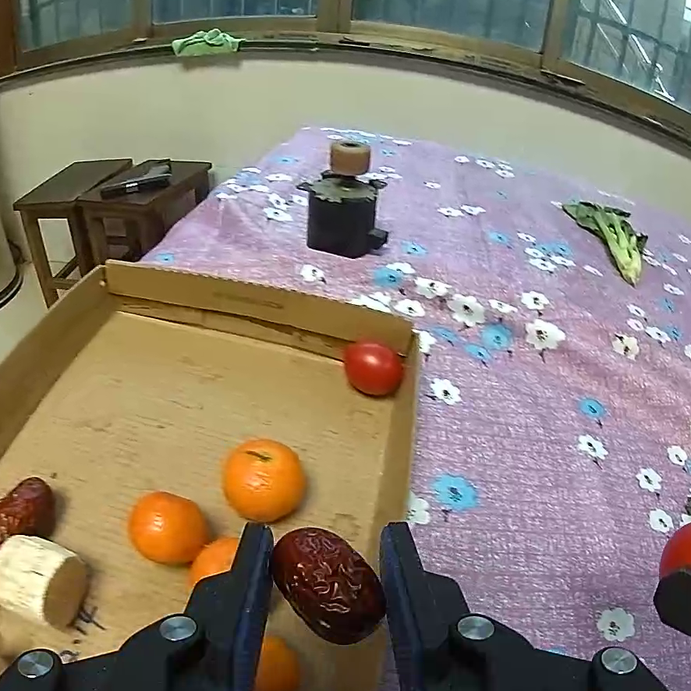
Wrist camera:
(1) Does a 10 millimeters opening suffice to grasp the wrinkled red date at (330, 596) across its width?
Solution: no
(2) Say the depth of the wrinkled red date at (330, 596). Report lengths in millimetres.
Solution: about 103 millimeters
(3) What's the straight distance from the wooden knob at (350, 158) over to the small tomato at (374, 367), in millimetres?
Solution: about 195 millimeters
